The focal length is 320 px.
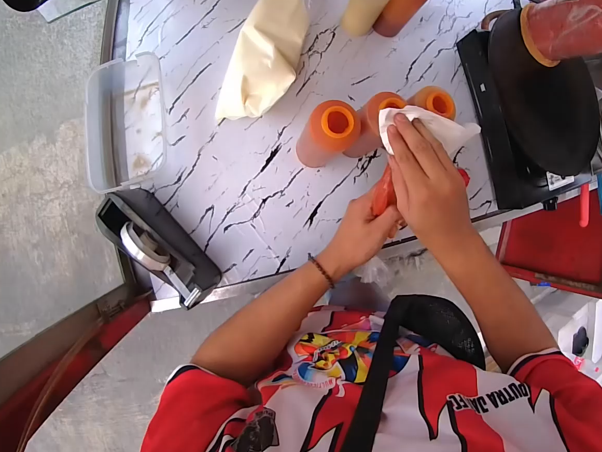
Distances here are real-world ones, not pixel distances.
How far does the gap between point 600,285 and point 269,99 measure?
3.703 feet

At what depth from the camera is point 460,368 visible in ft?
0.880

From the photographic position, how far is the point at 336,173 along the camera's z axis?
517 millimetres

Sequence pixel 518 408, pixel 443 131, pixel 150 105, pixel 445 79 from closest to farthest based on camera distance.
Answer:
pixel 518 408 → pixel 443 131 → pixel 150 105 → pixel 445 79

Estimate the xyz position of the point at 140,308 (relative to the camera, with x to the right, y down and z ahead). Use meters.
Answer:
(-0.262, 0.133, 0.456)

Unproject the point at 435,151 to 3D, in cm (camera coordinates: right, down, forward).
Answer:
(13.9, -7.7, 30.6)

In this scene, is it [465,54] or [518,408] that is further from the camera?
[465,54]

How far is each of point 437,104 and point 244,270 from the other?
1.237 feet

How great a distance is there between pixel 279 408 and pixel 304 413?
0.97 inches

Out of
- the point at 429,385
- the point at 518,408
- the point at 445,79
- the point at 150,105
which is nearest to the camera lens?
the point at 518,408

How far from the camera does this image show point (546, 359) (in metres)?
0.271

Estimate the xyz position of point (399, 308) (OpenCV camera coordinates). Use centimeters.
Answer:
(13.9, 12.1, 43.5)

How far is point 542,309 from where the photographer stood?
1.793 meters

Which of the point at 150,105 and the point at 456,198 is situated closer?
the point at 456,198

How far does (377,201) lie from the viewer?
0.401 meters

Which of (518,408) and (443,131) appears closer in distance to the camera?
(518,408)

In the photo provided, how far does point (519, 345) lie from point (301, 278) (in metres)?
0.301

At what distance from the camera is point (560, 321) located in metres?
1.541

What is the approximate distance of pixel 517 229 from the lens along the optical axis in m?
1.210

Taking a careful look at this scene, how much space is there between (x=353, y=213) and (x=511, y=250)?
1.208m

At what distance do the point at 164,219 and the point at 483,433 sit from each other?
1.655ft

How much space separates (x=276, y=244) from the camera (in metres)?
0.512

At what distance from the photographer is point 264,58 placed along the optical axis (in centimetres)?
43.3
